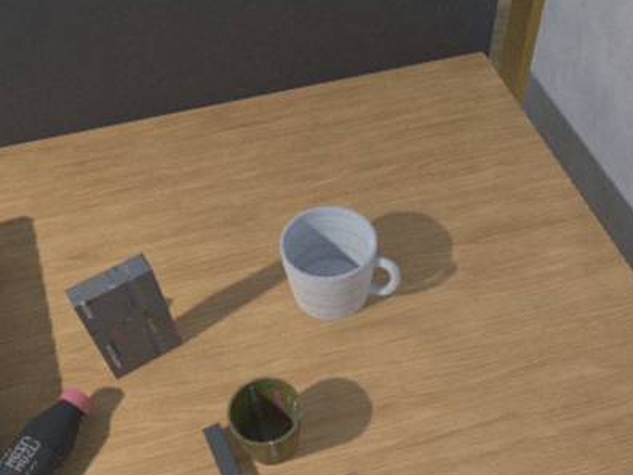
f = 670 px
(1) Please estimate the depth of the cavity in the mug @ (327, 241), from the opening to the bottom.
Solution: 75 mm
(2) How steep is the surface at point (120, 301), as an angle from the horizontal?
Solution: 90°
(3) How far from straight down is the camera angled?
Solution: 42°
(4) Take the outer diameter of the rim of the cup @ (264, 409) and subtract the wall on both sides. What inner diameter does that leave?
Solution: 61 mm
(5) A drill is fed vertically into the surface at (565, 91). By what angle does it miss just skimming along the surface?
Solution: 0°
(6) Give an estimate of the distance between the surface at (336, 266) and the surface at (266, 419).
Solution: 198 mm
